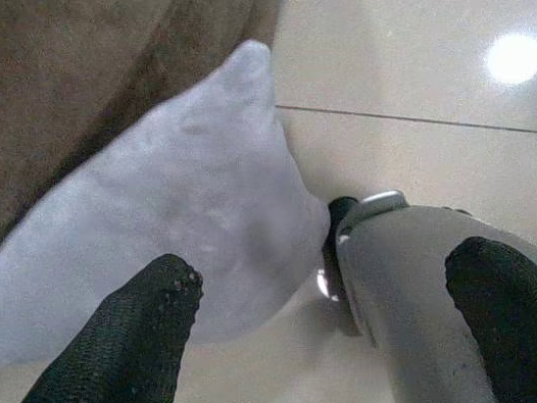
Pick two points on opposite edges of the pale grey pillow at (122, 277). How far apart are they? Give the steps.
True size ≈ 25.1 cm
Opposite edges: (4, 364), (291, 155)
Size in pixels = √((291 − 4)² + (364 − 155)²) = 355 px
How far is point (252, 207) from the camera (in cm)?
28.8
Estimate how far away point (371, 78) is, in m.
0.617
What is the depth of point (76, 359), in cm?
6.5
